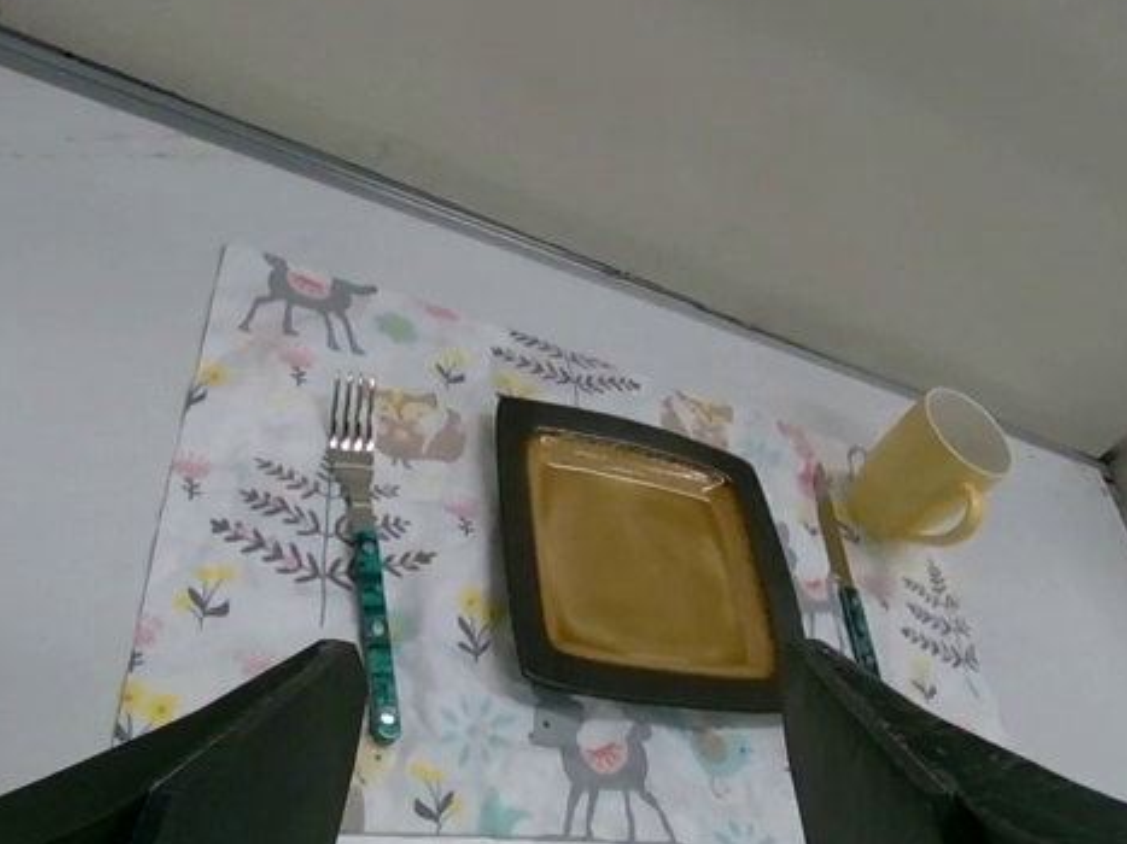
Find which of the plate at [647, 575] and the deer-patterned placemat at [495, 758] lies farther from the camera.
the plate
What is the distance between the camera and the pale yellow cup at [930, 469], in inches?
25.5 inches
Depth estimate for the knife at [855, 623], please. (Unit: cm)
63.9 centimeters
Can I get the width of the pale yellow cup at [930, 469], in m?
0.089 meters
